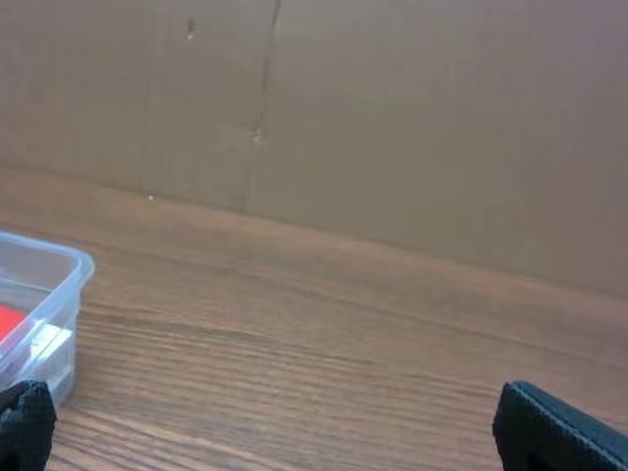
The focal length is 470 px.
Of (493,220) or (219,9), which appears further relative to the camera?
(493,220)

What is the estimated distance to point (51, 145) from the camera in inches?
24.40

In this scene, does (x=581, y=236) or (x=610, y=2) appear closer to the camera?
(x=610, y=2)

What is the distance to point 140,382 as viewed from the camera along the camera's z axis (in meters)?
0.329

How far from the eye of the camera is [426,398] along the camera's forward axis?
386 millimetres

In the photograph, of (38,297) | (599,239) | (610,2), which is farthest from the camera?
(599,239)

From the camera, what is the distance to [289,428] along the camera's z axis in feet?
1.066

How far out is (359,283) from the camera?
21.00 inches

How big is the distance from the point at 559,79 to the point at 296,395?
0.470m

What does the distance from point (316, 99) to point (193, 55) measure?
16.4 centimetres

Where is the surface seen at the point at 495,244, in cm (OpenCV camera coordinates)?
(23.8, 1.2, 64.3)

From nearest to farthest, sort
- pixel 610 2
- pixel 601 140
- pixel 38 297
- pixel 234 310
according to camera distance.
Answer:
pixel 38 297 → pixel 234 310 → pixel 610 2 → pixel 601 140

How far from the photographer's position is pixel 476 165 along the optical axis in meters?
0.604

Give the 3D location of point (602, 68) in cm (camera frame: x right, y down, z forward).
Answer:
(32.3, -18.9, 55.7)

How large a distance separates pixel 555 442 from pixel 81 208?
1.914 feet

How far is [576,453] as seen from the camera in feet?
0.241

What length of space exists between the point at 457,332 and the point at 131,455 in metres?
0.331

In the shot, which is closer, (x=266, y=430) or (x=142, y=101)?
(x=266, y=430)

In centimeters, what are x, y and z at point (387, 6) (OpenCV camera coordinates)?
(8.2, -26.1, 54.1)

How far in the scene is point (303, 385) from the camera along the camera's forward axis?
0.367 m

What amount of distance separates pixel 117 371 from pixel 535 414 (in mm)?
318

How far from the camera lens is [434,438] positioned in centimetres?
34.7

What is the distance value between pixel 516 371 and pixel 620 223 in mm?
300
